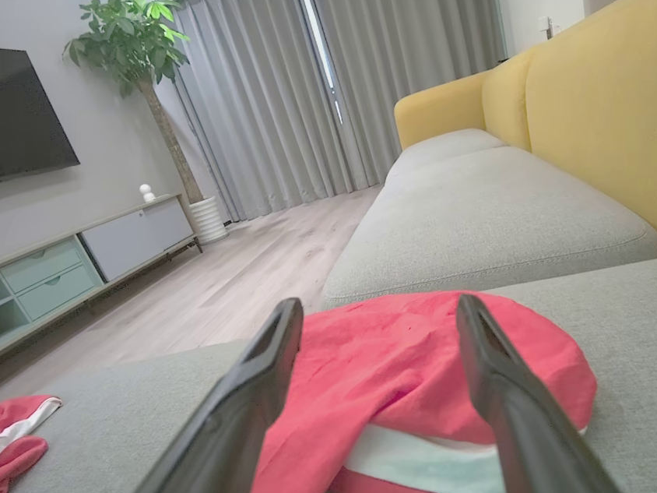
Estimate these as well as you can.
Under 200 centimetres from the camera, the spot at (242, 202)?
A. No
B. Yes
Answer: A. No
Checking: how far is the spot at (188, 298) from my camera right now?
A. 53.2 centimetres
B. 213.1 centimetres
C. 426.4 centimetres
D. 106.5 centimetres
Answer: B. 213.1 centimetres
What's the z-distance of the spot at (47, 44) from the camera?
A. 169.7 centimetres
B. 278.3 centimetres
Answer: B. 278.3 centimetres
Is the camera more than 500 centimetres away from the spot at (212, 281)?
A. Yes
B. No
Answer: B. No
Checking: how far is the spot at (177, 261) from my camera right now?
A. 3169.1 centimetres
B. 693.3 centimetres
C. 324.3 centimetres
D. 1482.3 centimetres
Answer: C. 324.3 centimetres
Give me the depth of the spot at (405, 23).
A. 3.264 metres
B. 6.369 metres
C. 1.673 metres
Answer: A. 3.264 metres
